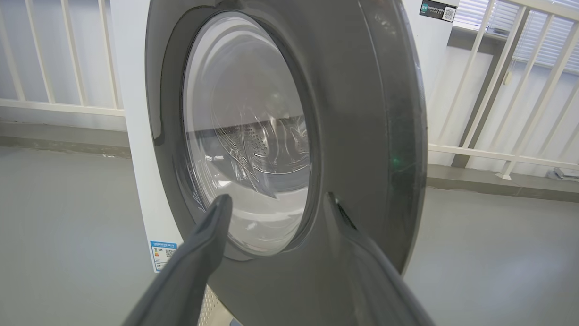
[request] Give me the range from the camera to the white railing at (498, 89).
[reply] Maybe 131.7 cm.
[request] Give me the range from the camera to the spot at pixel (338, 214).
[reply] Maybe 10.0 cm.
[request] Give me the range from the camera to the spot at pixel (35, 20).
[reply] Maybe 102.6 cm.
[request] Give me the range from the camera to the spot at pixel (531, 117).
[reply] Maybe 135.7 cm.
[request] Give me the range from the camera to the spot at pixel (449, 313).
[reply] Maybe 63.6 cm.
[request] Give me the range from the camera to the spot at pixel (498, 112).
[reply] Maybe 138.3 cm.
